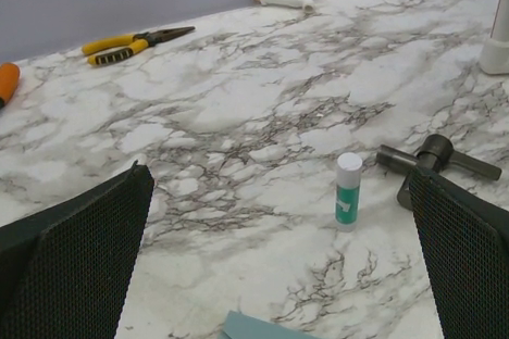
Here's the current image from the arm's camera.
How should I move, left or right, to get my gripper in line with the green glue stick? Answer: right
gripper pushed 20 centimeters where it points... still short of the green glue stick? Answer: no
